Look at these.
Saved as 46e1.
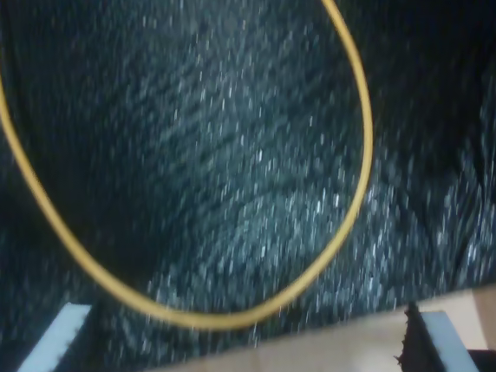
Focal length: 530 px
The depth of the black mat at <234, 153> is 39 cm.
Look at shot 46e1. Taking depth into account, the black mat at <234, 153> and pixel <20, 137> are 16 cm apart.
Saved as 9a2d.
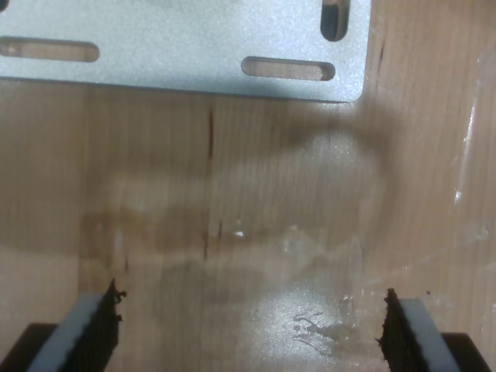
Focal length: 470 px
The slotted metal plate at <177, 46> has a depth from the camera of 16 cm.
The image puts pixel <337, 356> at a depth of 19 cm.
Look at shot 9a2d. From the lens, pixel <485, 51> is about 17 cm away.
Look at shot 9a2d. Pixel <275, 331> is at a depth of 18 cm.
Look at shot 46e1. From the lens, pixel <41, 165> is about 39 cm away.
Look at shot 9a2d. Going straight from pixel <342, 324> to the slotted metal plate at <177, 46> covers 12 cm.
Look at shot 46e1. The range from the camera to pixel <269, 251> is 37 cm.
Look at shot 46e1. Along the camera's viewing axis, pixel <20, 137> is 40 cm out.
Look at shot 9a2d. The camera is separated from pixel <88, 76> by 16 cm.
